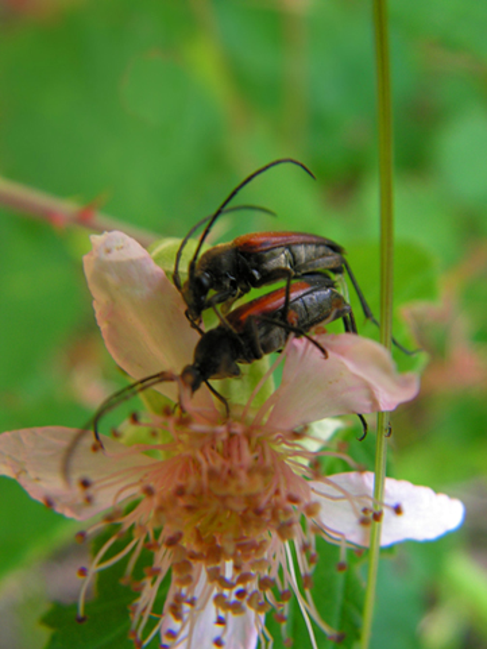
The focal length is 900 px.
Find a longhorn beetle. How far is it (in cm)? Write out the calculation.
Pixel: (244, 340)
Edge pixels: (66, 451), (339, 294)
Apparent span = √((339 − 66)² + (451 − 294)²) = 315 px
Physical span ≈ 1.6 cm
Depth = focal length × physical span ÷ apparent span = 900 × 1.6 ÷ 315 = 4.6 cm
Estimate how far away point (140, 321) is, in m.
0.046
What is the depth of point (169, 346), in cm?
4.7
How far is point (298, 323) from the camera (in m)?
0.045
